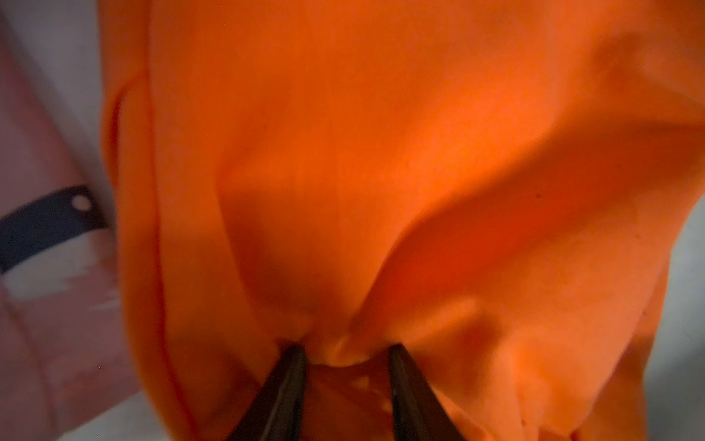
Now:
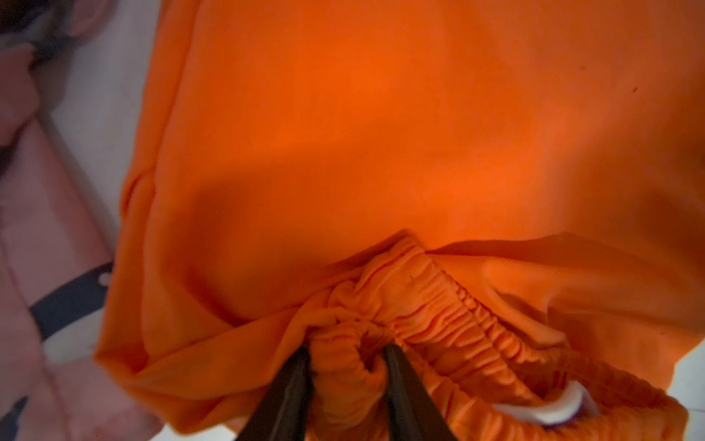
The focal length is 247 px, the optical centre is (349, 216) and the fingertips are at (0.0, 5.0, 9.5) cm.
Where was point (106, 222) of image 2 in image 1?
[75, 137]
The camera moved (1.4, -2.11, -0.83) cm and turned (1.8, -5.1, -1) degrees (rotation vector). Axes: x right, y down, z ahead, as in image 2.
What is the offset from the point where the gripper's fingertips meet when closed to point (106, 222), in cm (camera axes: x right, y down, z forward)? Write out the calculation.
Match in image 1: (75, 137)
Lens distortion: small
Without the rotation = (75, 137) rotated by (-1.8, 5.1, 1) degrees = (123, 148)
Parallax in y = 148 - 222 = -74 px
Pixels from centre = 148 - 216 = -68 px
Depth = (focal length × move down - pixels from centre × move ahead) / parallax = (247 × (-2.11) - (-68) × (-0.83)) / (-74) = (-521.17 - 56.44) / (-74) = -577.61 / (-74) = 7.8 cm
Right of the camera = (x - centre x) × depth / focal length = (106 - 349) × 7.8 / 247 = -7.7 cm
Down from the camera = (y - centre y) × depth / focal length = (222 - 216) × 7.8 / 247 = 0.2 cm
Offset = (right, down, depth) - fingertips = (-7.7, 0.2, 7.8) - (0.0, 5.0, 9.5) = (-7.7, -4.8, -1.7) cm
Would the fingertips close on that exact spot? no
